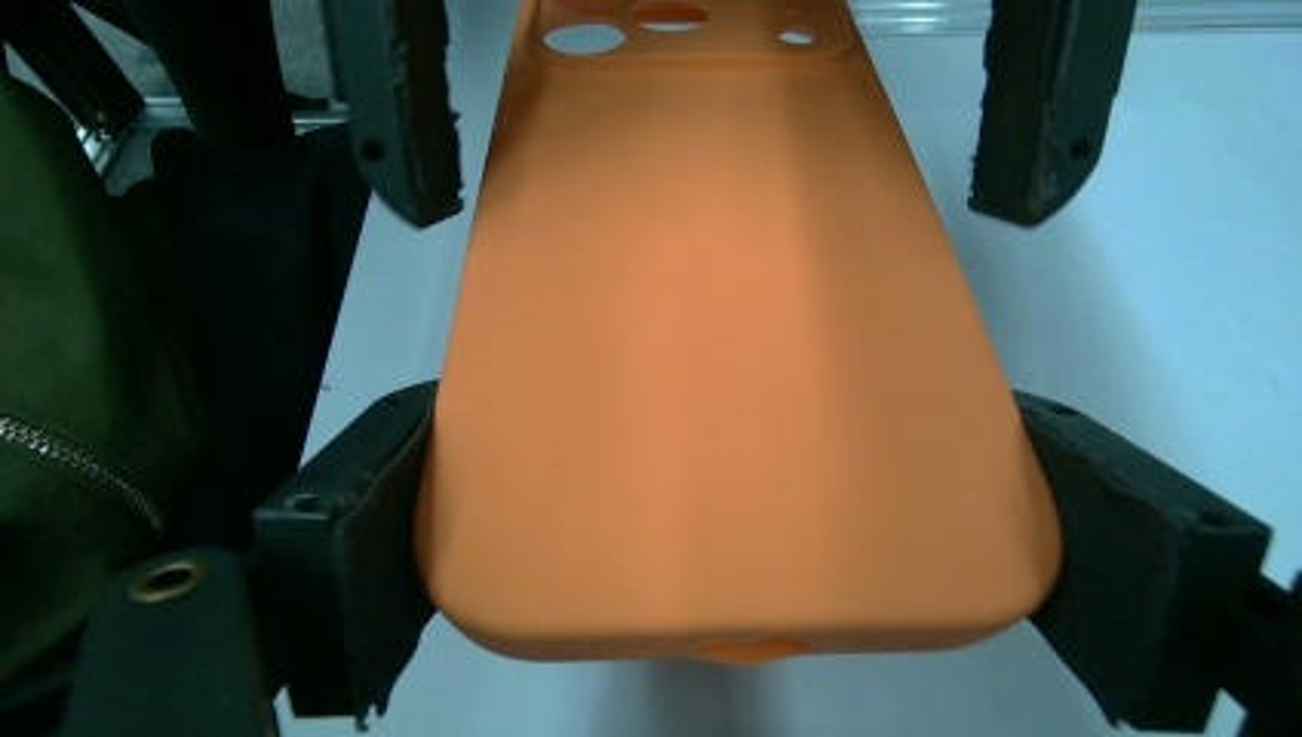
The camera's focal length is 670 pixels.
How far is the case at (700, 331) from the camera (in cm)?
8.8
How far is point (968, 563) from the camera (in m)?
0.070
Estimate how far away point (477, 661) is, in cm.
14.1
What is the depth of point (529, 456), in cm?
7.7
